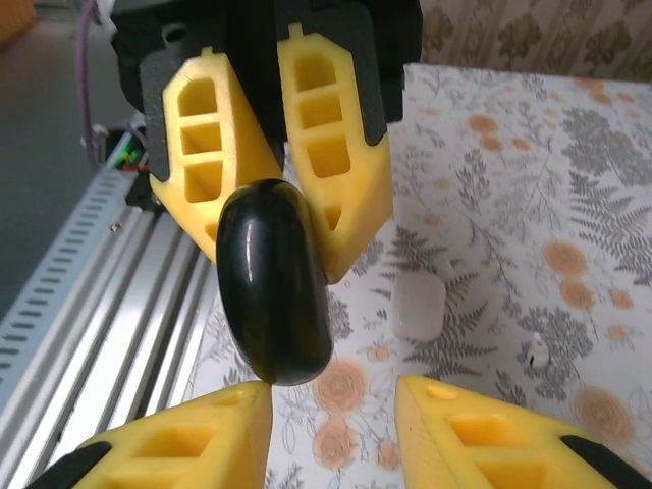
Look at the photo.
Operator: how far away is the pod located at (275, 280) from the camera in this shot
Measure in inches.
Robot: approximately 3 inches
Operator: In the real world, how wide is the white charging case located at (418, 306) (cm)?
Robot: approximately 4 centimetres
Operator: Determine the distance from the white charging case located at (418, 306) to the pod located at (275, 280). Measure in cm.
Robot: approximately 26 centimetres
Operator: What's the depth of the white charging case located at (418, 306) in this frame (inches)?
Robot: approximately 13 inches
